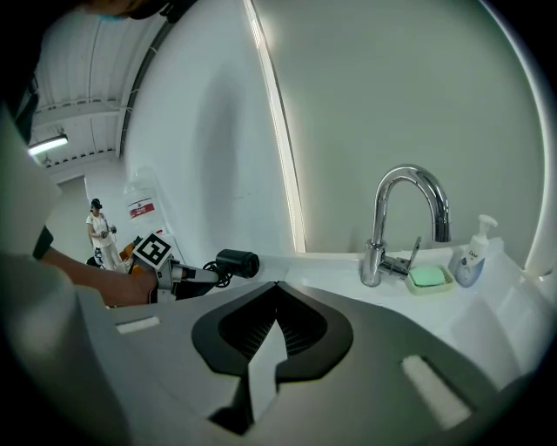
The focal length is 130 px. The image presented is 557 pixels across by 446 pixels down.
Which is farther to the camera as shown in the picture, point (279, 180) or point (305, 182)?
point (305, 182)

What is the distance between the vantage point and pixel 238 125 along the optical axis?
1.149 feet

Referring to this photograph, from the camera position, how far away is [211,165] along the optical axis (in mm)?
448

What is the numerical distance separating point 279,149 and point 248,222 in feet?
0.867

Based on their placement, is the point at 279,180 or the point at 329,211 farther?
the point at 329,211

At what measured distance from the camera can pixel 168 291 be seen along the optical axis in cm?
19.2

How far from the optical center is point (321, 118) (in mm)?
354

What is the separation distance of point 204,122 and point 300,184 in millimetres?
448

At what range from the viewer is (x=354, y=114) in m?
0.307

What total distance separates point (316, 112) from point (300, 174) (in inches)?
8.59

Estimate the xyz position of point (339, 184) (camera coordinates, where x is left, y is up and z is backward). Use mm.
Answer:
(-200, 119, -402)

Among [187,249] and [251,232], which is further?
[187,249]

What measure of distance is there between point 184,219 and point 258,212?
0.580 m

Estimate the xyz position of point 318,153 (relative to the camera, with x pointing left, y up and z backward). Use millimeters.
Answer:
(-132, 221, -398)

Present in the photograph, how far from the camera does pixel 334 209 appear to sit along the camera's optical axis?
0.436 metres

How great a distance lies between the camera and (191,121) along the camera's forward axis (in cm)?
43.1

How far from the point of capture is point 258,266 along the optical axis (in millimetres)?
372

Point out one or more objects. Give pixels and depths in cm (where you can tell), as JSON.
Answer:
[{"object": "green soap bar", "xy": [427, 277]}, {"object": "pump bottle", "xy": [474, 253]}, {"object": "hair dryer", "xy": [237, 262], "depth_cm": 33.1}]
